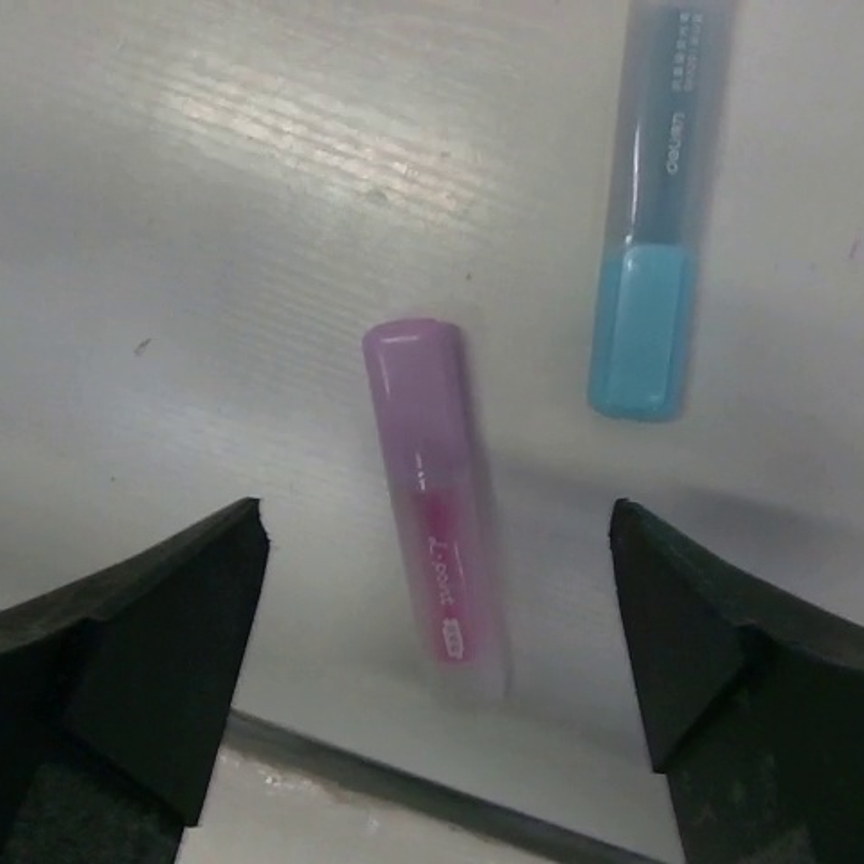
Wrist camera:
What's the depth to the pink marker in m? 0.194 m
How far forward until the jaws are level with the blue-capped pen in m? 0.067 m
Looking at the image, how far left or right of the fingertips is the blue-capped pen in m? 0.053 m right
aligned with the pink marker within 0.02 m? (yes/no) no
